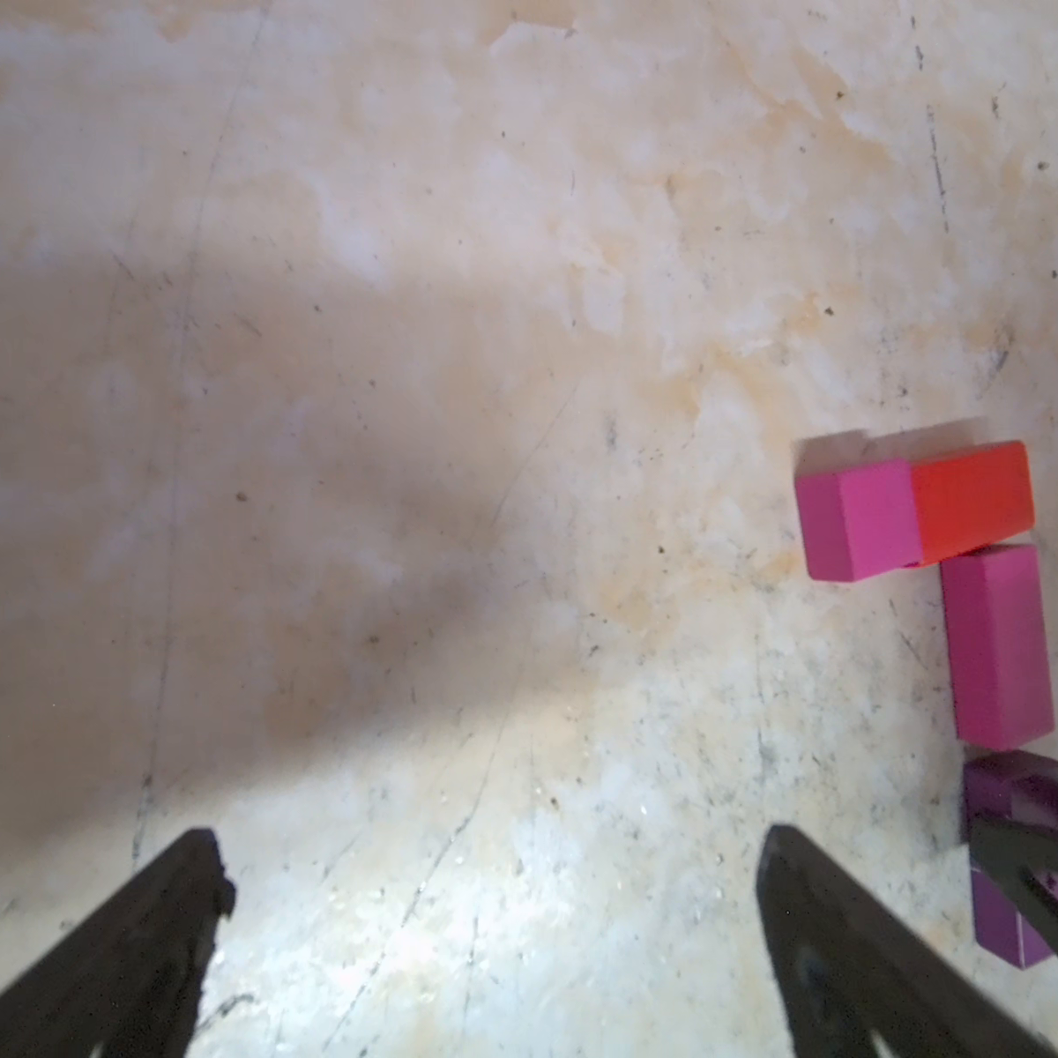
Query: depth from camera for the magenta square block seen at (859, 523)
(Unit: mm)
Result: 169 millimeters
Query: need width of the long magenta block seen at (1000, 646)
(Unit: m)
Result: 0.031 meters
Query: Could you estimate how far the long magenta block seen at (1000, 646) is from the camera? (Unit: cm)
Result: 19.2 centimeters
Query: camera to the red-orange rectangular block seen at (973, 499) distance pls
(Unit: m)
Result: 0.188 meters
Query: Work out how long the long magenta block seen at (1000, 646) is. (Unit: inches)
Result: 2.5 inches
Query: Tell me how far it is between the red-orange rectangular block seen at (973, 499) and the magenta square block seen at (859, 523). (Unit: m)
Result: 0.053 meters
